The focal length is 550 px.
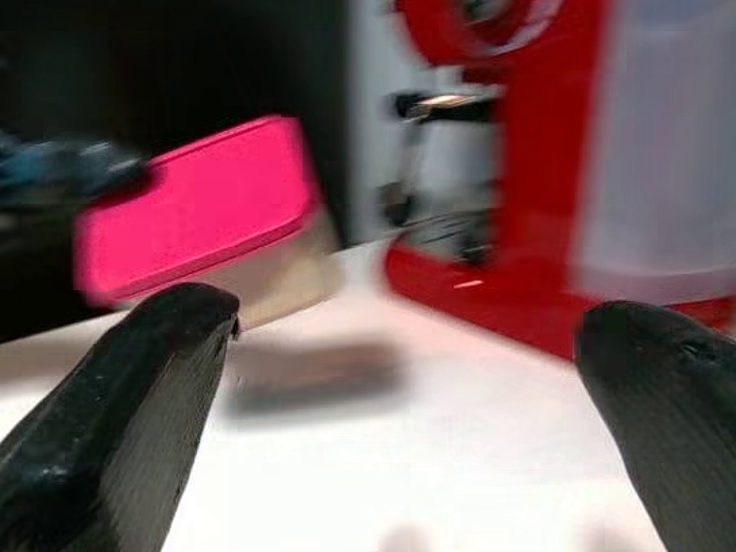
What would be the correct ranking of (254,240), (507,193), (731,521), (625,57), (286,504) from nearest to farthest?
1. (731,521)
2. (254,240)
3. (286,504)
4. (625,57)
5. (507,193)

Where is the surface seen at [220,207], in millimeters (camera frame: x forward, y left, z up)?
(220, 60, 28)

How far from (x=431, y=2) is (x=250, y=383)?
27.4 centimetres

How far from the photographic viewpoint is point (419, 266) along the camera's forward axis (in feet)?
1.432

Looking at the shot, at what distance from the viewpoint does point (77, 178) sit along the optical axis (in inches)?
8.82

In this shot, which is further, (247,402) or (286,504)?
(247,402)

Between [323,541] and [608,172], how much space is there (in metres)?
0.245

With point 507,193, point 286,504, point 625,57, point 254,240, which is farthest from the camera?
point 507,193

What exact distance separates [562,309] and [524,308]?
2.8 centimetres

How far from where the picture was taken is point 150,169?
0.234m

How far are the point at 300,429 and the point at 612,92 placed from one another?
25.2cm

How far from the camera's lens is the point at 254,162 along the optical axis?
23.0cm

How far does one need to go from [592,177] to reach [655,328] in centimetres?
26.1

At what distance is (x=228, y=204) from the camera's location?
0.220 meters

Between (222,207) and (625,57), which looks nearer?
(222,207)

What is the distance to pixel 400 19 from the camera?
0.380 metres

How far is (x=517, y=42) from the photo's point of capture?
32.3 cm

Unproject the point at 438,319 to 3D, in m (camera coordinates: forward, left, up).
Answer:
(0.423, -0.054, -0.033)

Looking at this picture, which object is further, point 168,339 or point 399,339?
point 399,339

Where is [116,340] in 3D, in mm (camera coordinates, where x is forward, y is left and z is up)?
(72, 33, -9)

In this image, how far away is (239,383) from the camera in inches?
13.32

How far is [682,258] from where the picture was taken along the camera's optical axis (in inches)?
12.49

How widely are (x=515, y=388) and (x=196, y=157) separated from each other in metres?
0.228
